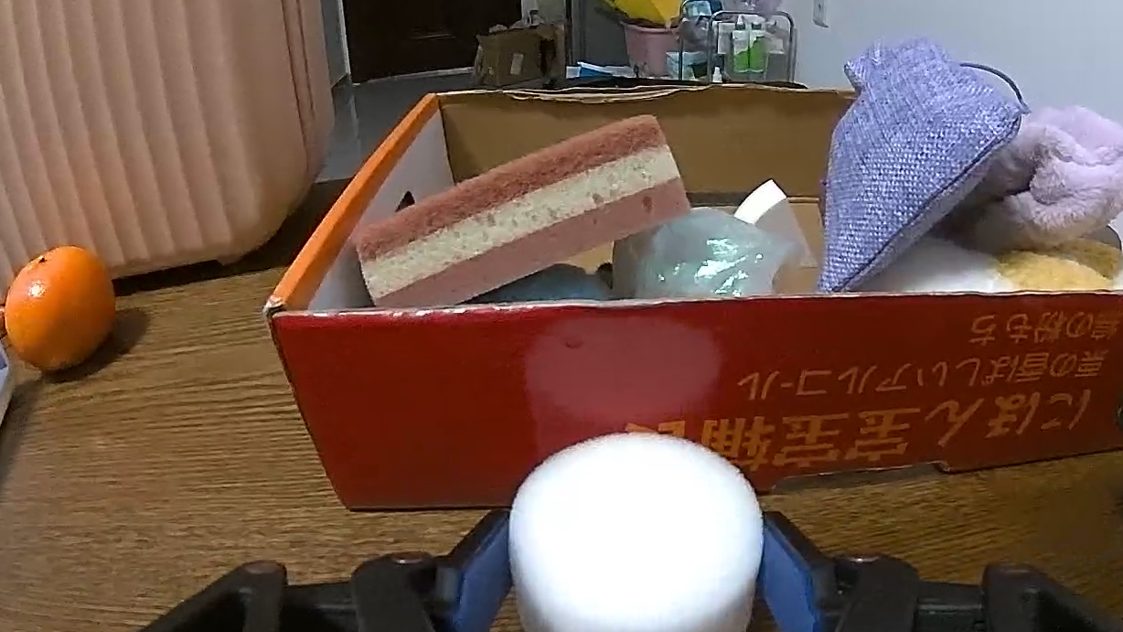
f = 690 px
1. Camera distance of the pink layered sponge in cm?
19.0 cm.
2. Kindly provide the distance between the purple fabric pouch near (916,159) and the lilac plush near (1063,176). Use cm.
5.2 cm.
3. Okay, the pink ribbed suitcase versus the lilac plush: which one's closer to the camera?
The lilac plush.
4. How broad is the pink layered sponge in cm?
3.2 cm.
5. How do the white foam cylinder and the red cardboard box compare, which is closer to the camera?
The white foam cylinder.
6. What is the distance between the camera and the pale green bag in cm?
21.5 cm.
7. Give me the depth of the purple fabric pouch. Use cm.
19.4 cm.
